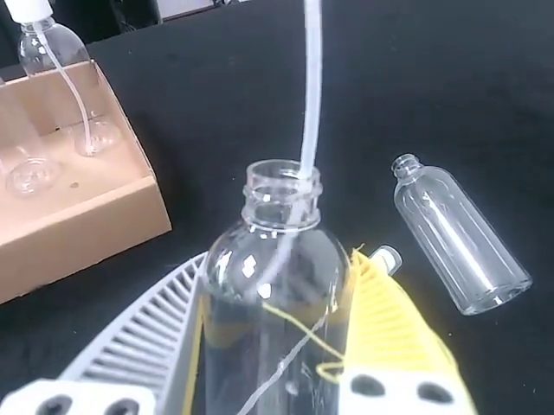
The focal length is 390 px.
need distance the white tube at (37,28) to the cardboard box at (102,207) Around 12.2 cm
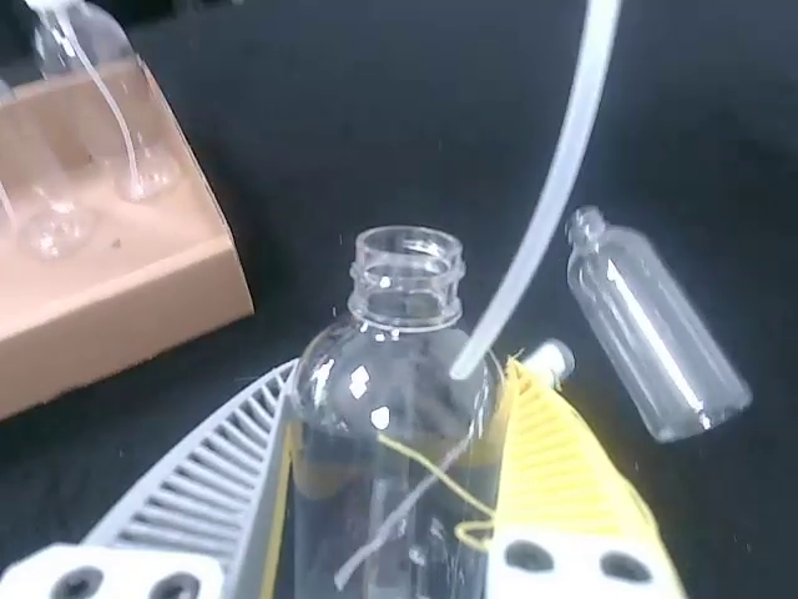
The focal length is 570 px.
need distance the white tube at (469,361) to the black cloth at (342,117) Around 33.2 cm
